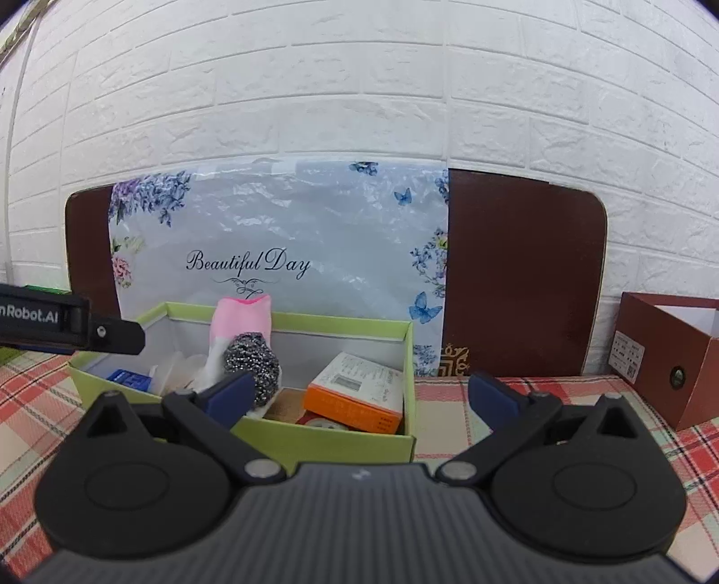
Q1. whats closer to the camera the surface at (207, 286) or the surface at (556, 480)
Answer in a sentence.
A1. In the comparison between the surface at (207, 286) and the surface at (556, 480), the closer to the camera is the surface at (556, 480).

Q2. Depth of the surface at (258, 427) from the viewer, in mm? Answer in a sentence.
A2. The camera is separated from the surface at (258, 427) by 171 mm.

Q3. Any idea how far the surface at (568, 345) is from the surface at (360, 28), in mm? Answer in a sentence.
A3. The direct distance between the surface at (568, 345) and the surface at (360, 28) works out to 482 mm.

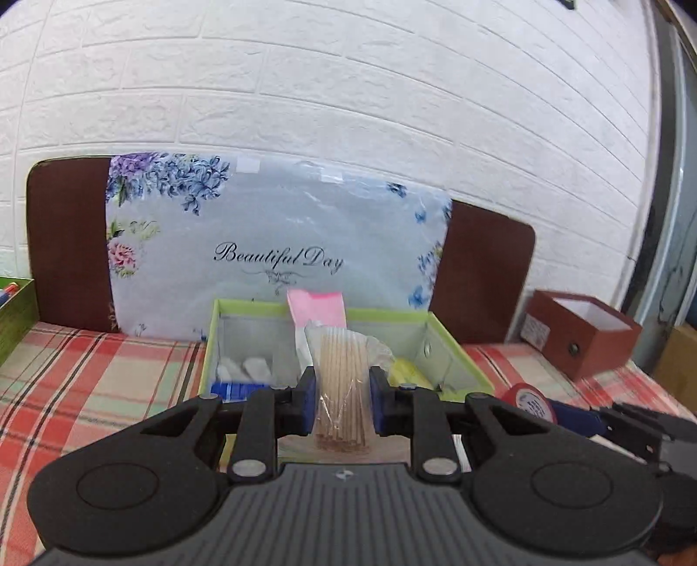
Q4. whats closer to the camera the surface at (445, 202) or the surface at (172, 51)
Answer in a sentence.
A4. In the comparison between the surface at (445, 202) and the surface at (172, 51), the closer to the camera is the surface at (172, 51).

Q5. Depth of the surface at (382, 154) from the viewer, in mm? Answer in a sentence.
A5. The camera is separated from the surface at (382, 154) by 421 mm.

Q6. Any idea how far the surface at (118, 361) is from the surface at (445, 202), in mm? Answer in a sentence.
A6. The direct distance between the surface at (118, 361) and the surface at (445, 202) works out to 507 mm.

